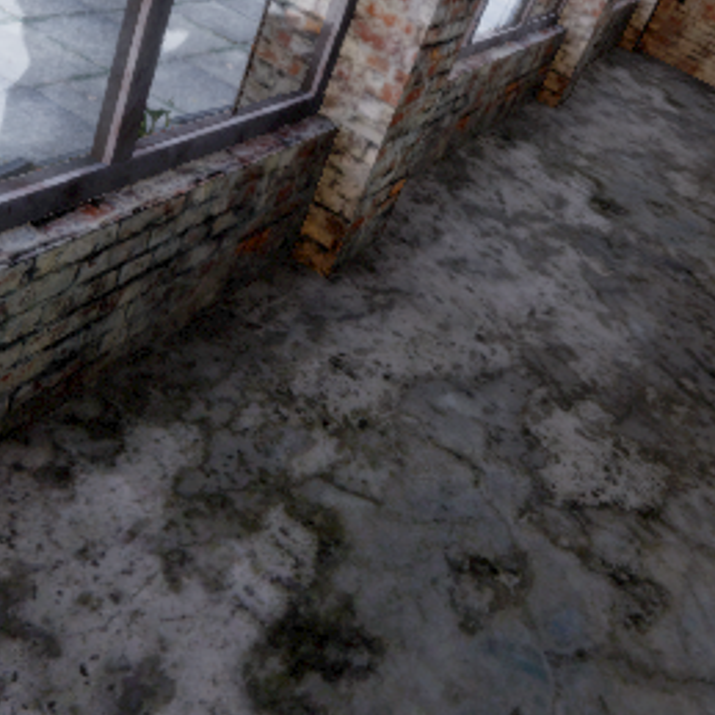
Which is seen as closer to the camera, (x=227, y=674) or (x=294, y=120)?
(x=227, y=674)

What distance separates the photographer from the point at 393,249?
4.57m

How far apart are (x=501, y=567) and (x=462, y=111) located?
3.40 m

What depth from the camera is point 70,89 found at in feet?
24.4

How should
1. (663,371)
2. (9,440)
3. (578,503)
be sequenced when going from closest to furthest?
1. (9,440)
2. (578,503)
3. (663,371)

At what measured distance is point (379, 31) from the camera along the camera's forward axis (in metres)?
3.52

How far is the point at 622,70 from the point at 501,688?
9164 millimetres

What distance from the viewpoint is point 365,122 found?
12.2 ft

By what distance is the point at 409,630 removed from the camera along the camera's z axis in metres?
2.76

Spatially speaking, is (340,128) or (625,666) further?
(340,128)

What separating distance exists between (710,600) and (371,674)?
4.71ft

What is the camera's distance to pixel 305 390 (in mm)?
3467

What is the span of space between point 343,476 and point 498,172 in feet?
11.2

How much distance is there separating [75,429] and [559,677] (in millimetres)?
1682

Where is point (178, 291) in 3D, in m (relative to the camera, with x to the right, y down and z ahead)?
(-0.62, -0.25, 3.30)

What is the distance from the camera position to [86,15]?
8.80 m

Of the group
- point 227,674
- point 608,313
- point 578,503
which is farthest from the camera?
point 608,313

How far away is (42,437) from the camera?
2904mm

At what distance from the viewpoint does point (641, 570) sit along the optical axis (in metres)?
3.28

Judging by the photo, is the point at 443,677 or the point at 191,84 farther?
the point at 191,84

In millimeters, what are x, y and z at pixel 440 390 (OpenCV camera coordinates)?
(367, 128, 3749)

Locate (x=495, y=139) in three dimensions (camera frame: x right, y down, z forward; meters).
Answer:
(1.06, -1.66, 6.49)

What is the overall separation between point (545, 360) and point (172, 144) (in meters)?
2.11
